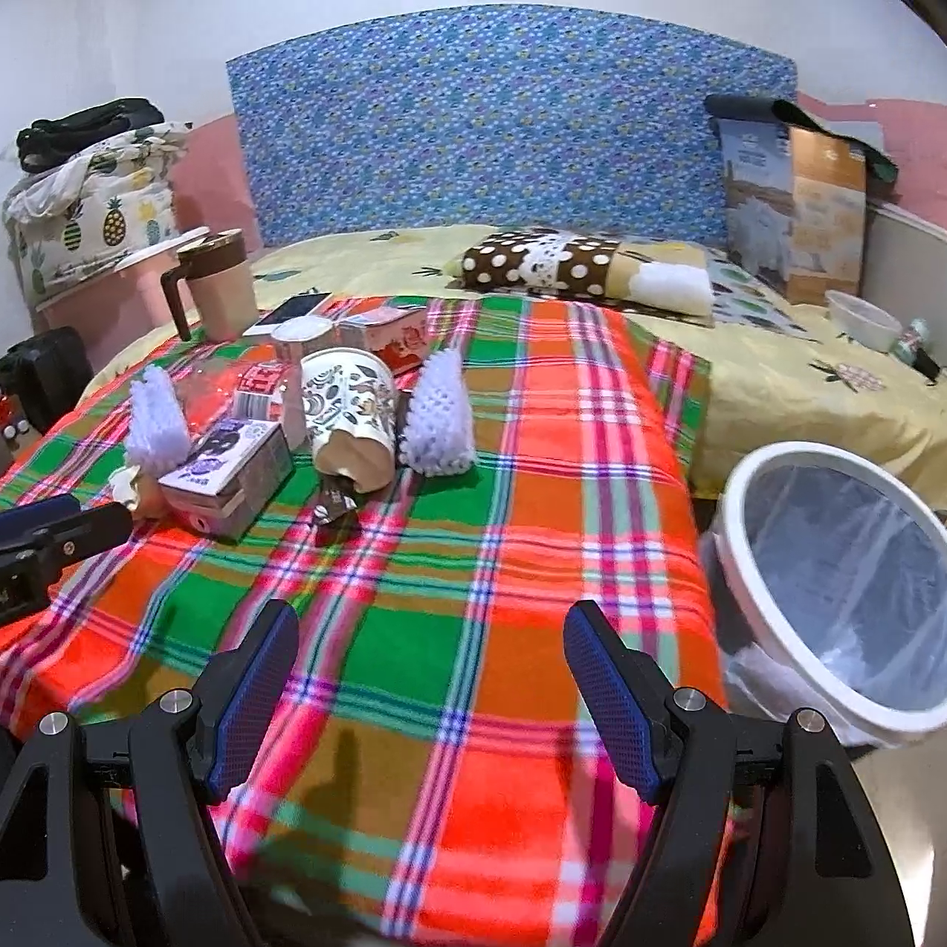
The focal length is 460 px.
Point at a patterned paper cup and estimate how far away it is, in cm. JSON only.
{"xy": [348, 394], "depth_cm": 25.2}
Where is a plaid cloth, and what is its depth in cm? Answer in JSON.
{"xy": [431, 790], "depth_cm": 13.5}
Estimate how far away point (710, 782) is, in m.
0.052
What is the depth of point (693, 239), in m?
1.135
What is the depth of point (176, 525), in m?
0.255
